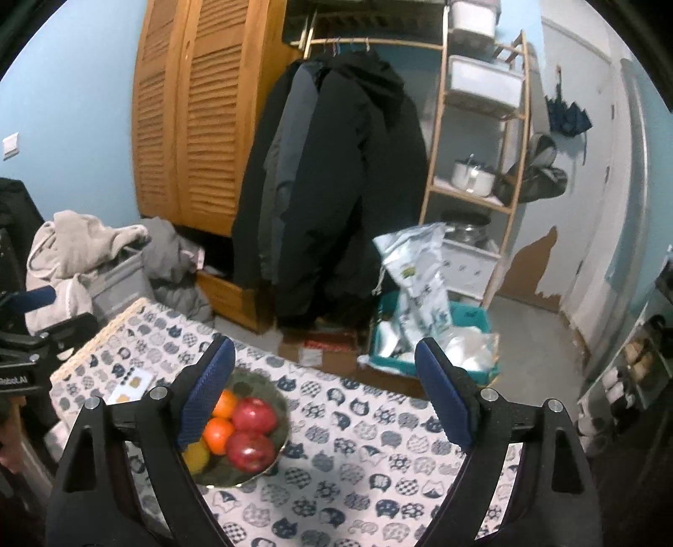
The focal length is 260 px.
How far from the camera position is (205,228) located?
2.972 ft

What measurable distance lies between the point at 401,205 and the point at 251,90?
1.818 feet

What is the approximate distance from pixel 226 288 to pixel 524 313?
1784 mm

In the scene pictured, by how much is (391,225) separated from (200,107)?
0.749m

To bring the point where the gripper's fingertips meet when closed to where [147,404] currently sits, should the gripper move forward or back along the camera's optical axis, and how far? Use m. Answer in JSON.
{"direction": "back", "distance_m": 0.069}

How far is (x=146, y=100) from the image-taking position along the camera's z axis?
738mm

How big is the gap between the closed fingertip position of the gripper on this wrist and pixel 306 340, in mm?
835

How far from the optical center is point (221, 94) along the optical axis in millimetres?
637

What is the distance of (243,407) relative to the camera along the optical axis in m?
0.358

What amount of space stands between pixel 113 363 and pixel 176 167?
2.445ft

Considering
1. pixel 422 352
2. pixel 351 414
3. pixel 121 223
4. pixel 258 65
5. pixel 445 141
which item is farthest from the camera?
pixel 121 223

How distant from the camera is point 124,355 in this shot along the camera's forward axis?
0.462 metres

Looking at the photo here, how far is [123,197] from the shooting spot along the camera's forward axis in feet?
3.130

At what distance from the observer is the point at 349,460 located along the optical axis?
0.350 meters

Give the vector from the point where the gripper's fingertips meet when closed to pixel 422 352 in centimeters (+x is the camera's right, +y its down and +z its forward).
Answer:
(4.1, -0.2, -2.6)

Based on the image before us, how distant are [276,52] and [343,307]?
83.9 centimetres

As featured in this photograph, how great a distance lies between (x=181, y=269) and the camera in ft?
2.947

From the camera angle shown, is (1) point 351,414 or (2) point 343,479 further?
(1) point 351,414

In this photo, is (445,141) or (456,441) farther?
(445,141)

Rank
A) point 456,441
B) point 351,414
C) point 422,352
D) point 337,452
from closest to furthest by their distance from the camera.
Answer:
point 456,441
point 422,352
point 337,452
point 351,414

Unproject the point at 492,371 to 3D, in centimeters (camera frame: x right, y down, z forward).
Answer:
(42.7, 25.2, 52.6)

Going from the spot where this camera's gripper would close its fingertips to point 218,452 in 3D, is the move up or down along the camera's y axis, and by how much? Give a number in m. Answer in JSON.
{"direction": "down", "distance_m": 0.241}

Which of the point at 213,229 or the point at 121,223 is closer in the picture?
the point at 213,229

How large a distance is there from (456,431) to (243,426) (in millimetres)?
374

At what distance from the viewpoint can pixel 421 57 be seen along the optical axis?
736mm

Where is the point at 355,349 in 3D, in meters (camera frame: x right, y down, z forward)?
(0.103, 0.265, 0.857)

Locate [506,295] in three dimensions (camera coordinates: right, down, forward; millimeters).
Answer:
(1265, 163, 1492)
